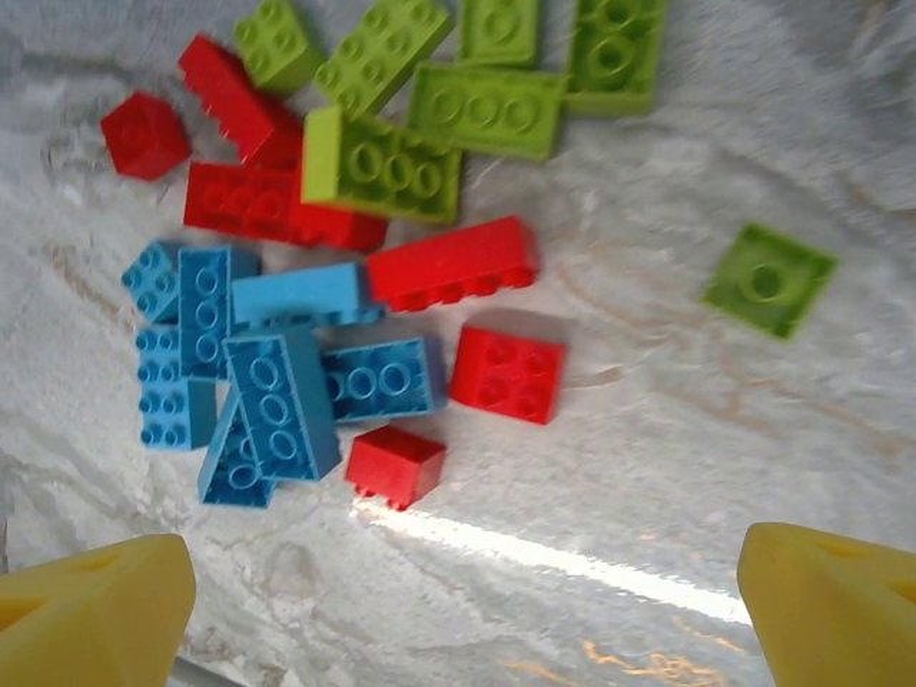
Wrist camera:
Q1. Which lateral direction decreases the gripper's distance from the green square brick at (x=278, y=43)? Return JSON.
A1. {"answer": "left"}

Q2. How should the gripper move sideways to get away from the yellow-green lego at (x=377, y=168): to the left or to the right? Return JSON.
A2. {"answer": "right"}

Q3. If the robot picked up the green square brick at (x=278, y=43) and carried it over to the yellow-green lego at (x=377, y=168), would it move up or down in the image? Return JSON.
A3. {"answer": "down"}

